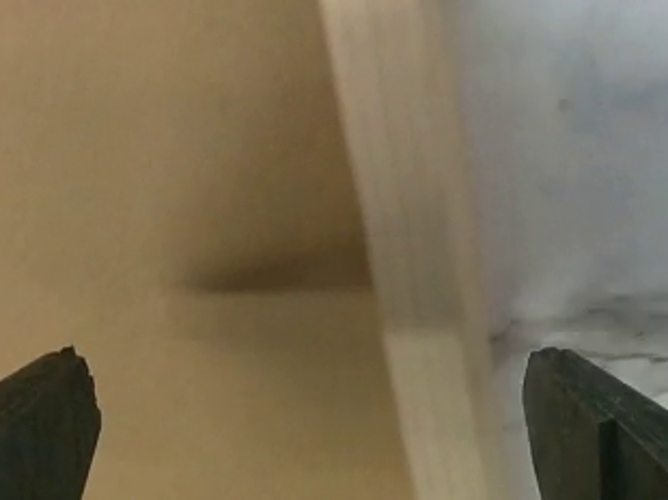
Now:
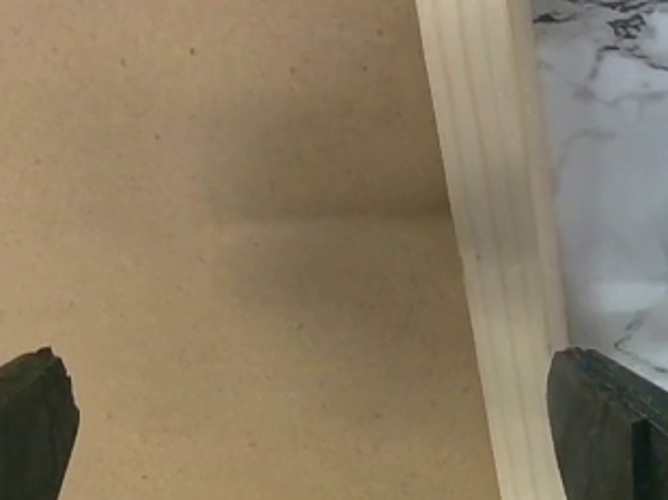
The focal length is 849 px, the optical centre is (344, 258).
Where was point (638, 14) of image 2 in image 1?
out of view
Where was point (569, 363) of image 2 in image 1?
on the gripper
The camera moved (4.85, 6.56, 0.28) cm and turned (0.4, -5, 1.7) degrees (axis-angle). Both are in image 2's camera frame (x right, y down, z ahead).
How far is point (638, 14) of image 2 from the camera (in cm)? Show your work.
Match in image 1: out of view, so can't triangulate
Depth by eye: about 14.5 cm
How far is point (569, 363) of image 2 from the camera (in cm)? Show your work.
Match in image 1: it moves with the camera, so can't triangulate
Depth by eye: about 13.9 cm
